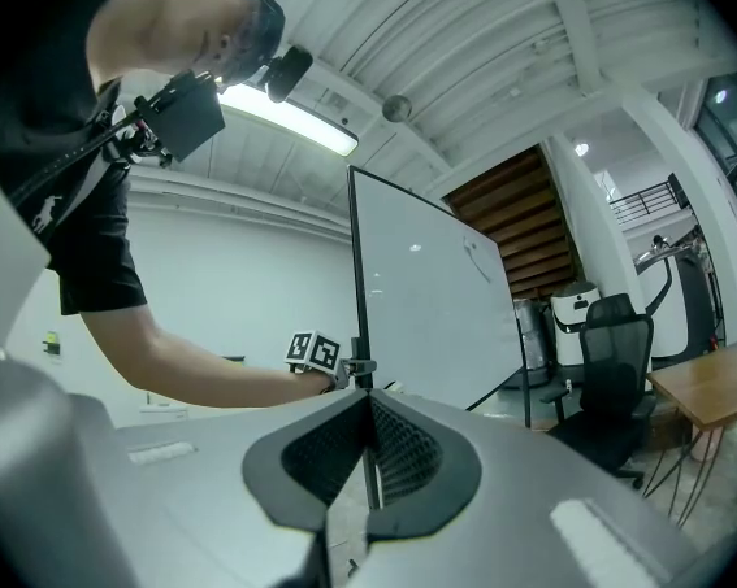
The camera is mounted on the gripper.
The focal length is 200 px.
Between pixel (252, 303) and pixel (332, 151), what's the distance, in feet? Number only. 5.1
What's the distance from my viewpoint to pixel (232, 248), in feet? Number only. 5.9
i need the depth for pixel (332, 151)
(Unit: feet) Number only. 4.2
What's the camera depth reading for pixel (252, 303), in feet? Number only. 5.9
the camera and pixel (381, 373) more than 0.95 feet apart? Yes.
